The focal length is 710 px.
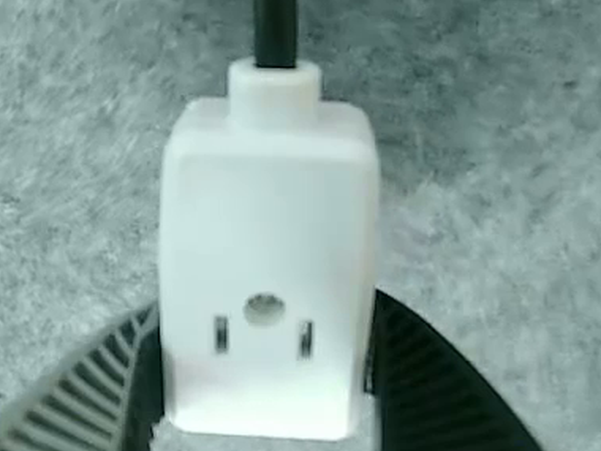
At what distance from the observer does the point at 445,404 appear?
0.324ft

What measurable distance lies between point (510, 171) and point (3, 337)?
0.13 meters

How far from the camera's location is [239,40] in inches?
5.84

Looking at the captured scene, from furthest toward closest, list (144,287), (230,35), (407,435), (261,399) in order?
1. (144,287)
2. (230,35)
3. (261,399)
4. (407,435)

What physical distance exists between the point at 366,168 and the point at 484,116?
57mm

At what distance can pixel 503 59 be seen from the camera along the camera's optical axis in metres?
0.14

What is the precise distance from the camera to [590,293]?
6.25 inches

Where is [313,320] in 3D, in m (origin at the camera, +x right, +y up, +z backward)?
(0.002, -0.014, -0.108)

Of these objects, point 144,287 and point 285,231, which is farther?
point 144,287

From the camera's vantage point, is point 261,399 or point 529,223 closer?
point 261,399

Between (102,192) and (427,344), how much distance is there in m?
0.09

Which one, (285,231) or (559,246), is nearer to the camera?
(285,231)

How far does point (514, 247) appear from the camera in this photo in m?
0.16

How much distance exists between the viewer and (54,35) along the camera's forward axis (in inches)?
6.01

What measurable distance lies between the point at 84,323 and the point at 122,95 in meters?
0.06

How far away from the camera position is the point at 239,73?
4.04 inches

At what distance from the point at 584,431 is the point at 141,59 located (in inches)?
5.18

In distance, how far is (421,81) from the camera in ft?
0.48

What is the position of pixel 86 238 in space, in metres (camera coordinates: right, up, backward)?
(-0.052, -0.003, -0.171)

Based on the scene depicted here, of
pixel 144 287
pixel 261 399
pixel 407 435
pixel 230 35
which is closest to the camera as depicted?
pixel 407 435

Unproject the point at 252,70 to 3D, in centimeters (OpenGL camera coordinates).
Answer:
(-0.7, 2.3, -10.3)

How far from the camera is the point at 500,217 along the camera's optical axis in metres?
0.15

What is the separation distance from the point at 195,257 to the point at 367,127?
0.106ft
